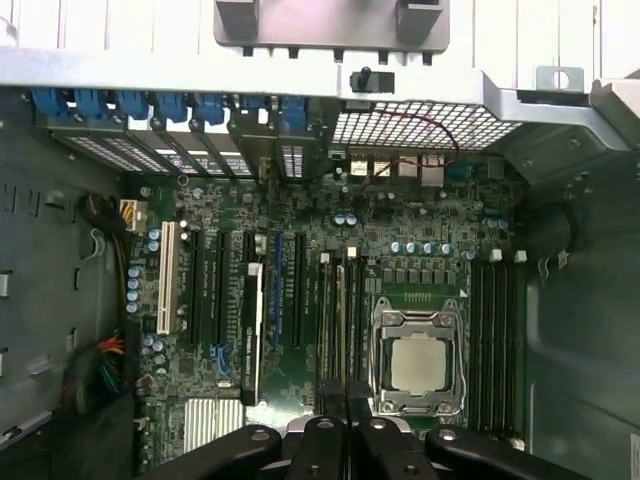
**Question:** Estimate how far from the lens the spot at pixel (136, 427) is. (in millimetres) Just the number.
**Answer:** 301

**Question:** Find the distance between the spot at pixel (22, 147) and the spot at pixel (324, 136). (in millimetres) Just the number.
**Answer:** 171

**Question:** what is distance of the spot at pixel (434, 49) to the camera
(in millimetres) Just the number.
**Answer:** 347

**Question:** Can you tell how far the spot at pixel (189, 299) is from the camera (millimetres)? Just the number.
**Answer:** 311

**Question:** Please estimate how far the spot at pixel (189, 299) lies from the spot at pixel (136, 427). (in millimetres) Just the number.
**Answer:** 105

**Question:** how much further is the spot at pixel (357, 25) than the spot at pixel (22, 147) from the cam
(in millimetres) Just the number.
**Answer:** 145

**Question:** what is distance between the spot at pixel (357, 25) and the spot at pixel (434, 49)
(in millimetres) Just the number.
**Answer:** 71

